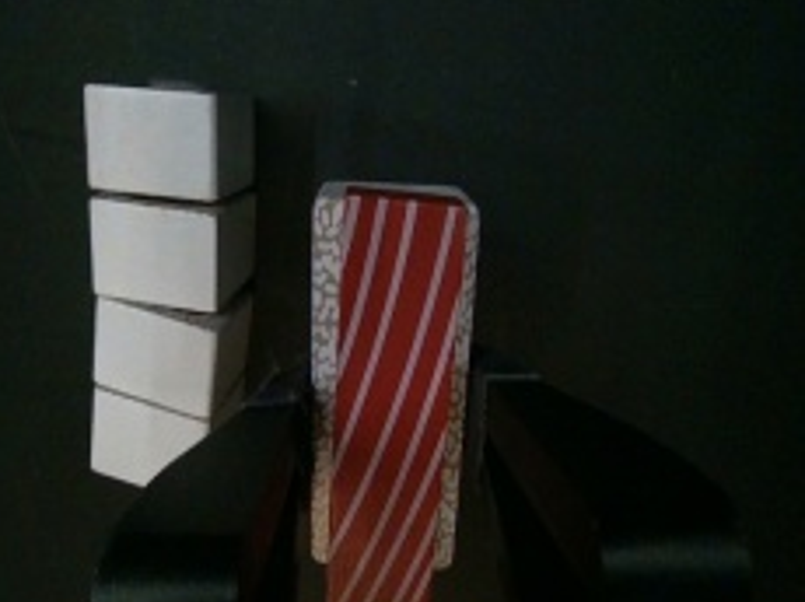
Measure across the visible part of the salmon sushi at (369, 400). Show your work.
Actual span ≈ 3.2 cm
Edge pixels: (316, 400), (463, 400)
Span in pixels = 463 - 316 = 147 px
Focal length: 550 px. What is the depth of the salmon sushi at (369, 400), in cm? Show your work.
Depth = focal length × actual span / span in pixels = 550 × 3.2 / 147 = 12.0 cm
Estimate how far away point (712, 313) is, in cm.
15.5
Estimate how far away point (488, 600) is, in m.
0.184
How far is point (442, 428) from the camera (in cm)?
12.2
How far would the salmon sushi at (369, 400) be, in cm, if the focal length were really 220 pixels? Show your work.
Depth = focal length × actual span / span in pixels = 220 × 3.2 / 147 = 4.8 cm
